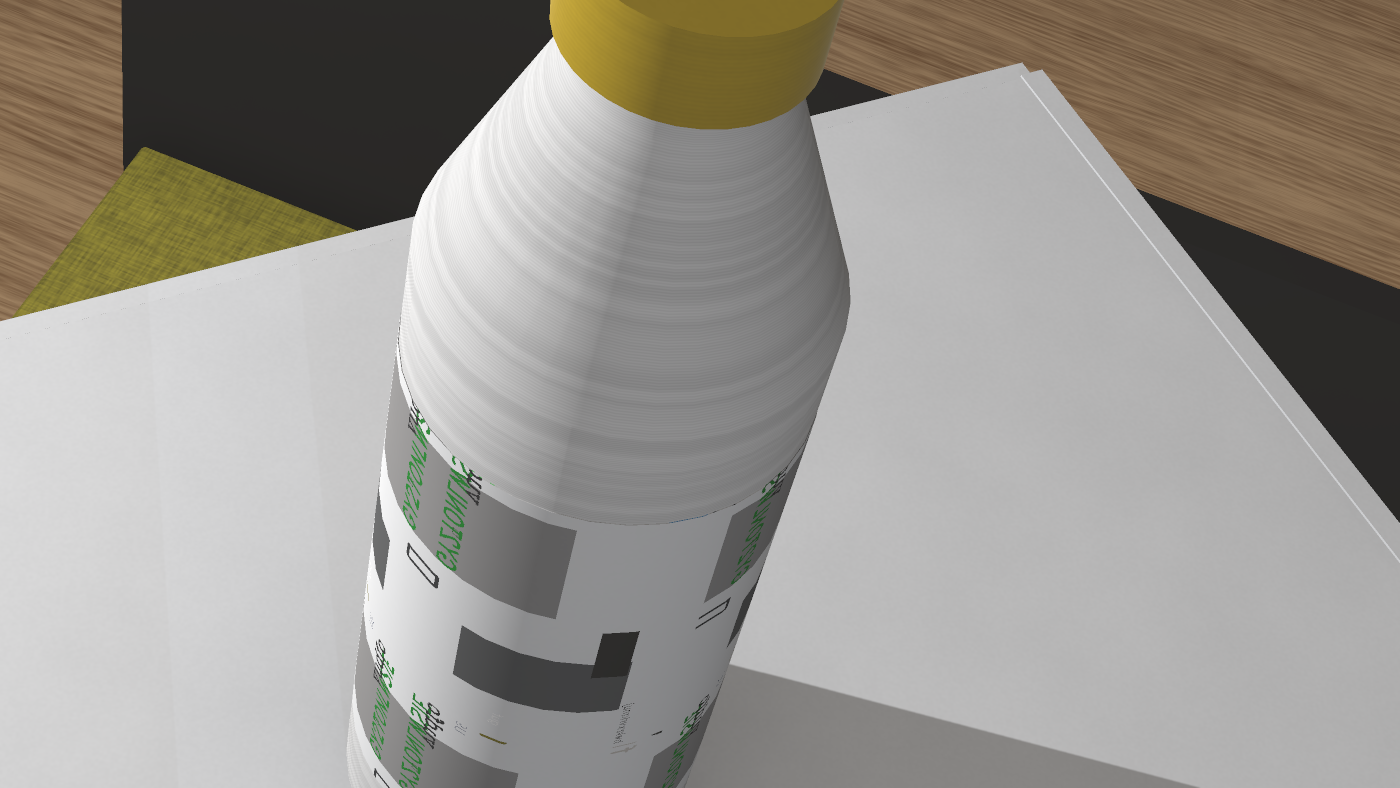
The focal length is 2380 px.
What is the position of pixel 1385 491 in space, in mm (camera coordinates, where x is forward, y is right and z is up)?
(1038, 299, -43)

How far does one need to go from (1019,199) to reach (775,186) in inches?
8.64

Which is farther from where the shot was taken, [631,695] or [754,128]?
[631,695]

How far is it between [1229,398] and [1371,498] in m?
0.032

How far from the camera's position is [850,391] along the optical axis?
0.430 m

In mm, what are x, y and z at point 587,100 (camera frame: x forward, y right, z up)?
(251, -12, 31)

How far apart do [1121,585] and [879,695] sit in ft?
0.171

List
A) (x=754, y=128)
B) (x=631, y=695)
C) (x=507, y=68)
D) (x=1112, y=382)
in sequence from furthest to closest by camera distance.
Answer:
(x=507, y=68) → (x=1112, y=382) → (x=631, y=695) → (x=754, y=128)

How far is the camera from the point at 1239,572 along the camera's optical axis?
420mm

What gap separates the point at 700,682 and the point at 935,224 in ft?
0.536

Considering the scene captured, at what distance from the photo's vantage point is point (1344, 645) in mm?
414

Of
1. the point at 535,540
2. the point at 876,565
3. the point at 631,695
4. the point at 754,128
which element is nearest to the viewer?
the point at 754,128

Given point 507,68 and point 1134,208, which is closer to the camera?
point 1134,208

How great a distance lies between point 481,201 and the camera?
0.265 m

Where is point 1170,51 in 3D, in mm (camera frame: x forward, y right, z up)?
(2627, 520, 378)

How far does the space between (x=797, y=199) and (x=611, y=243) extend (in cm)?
2.2

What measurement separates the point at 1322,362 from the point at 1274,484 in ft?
1.917

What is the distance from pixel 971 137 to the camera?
0.478 m

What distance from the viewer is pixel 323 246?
0.429m

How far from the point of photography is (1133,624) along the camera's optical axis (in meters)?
0.409

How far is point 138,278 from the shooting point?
3.625ft

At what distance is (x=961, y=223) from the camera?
46.2 cm
